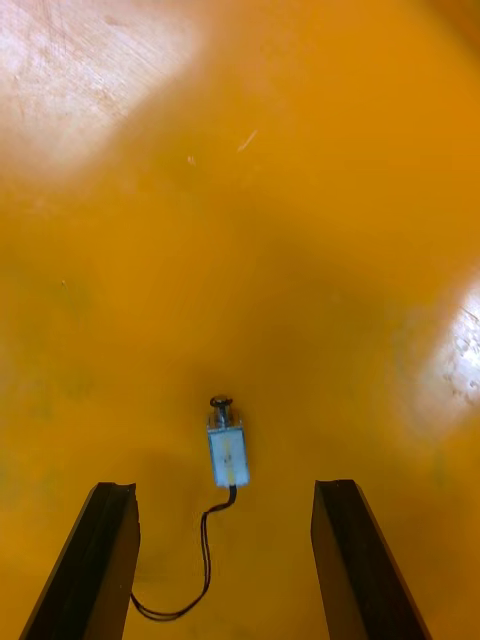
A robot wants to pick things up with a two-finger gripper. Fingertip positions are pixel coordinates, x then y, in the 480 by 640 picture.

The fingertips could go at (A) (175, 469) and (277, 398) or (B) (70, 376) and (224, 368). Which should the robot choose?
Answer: A

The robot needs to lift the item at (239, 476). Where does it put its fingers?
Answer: [[170, 437], [276, 425]]

